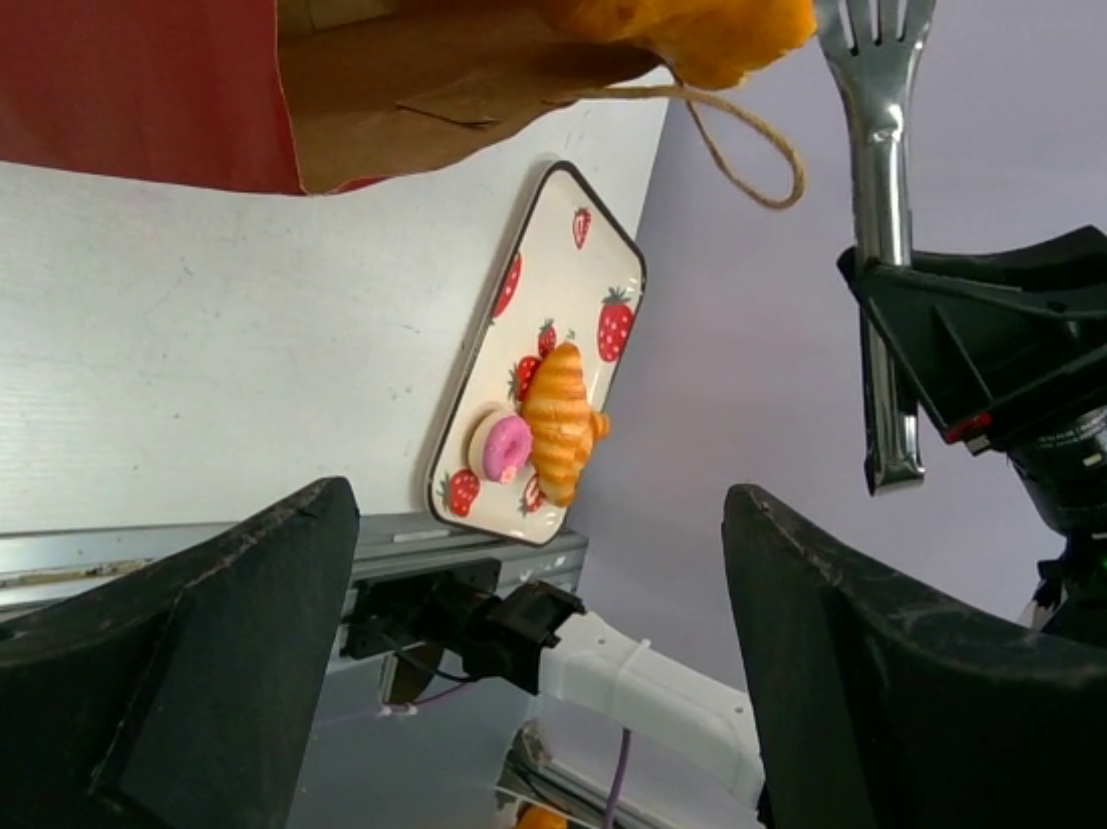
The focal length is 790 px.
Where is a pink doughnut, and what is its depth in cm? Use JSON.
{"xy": [501, 450], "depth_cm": 72.4}
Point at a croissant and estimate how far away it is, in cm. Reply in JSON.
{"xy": [559, 412], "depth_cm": 77.6}
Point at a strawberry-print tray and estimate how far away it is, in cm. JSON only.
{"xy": [571, 286], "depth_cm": 82.2}
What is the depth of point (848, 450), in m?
0.84
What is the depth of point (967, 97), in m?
0.80
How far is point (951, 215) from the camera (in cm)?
80.5
